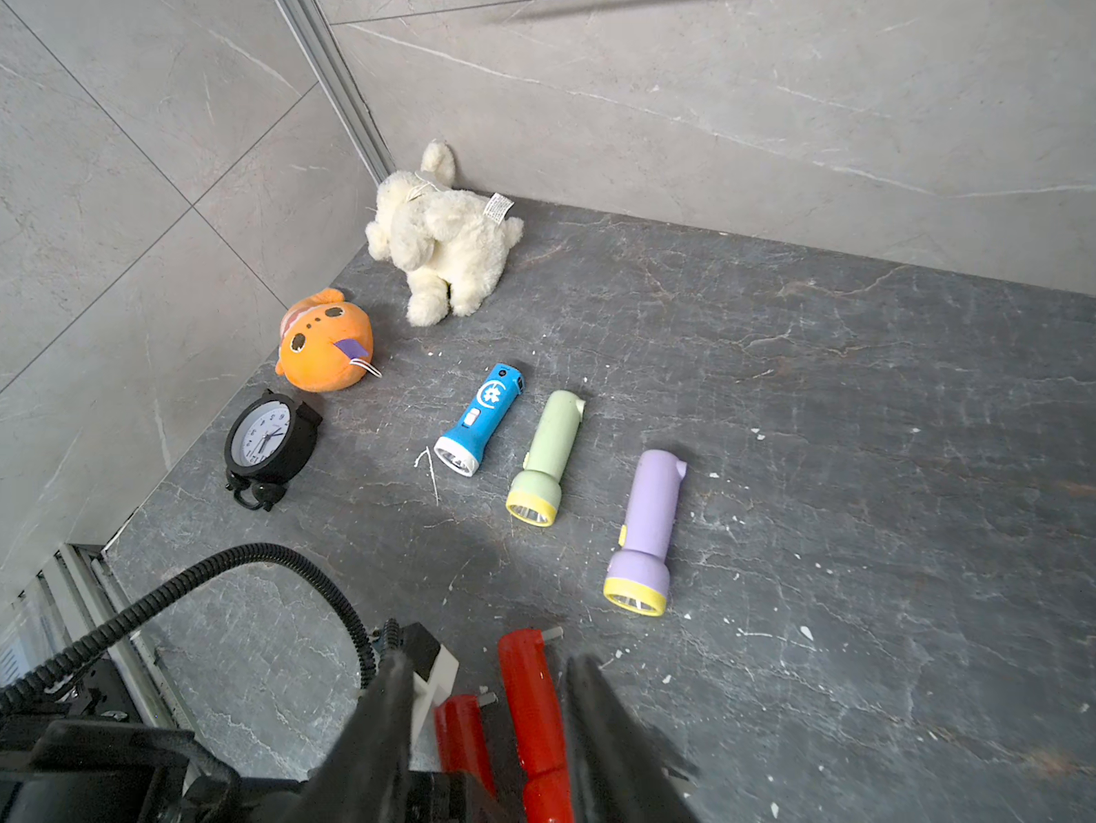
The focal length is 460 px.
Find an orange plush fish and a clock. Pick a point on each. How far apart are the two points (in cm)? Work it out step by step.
Orange plush fish: at (327, 347), depth ≈ 53.2 cm
Clock: at (271, 436), depth ≈ 56.5 cm
Difference across the image ≈ 12.5 cm
Depth difference = 56.5 − 53.2 = 3.3 cm
Straight-line distance = √(difference across the image² + depth difference²) = √(12.5² + 3.3²) = 12.9 cm
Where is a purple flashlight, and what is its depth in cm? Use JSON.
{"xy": [639, 574], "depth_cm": 34.3}
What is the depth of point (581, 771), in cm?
7.8
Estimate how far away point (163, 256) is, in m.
0.630
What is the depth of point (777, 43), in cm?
37.3
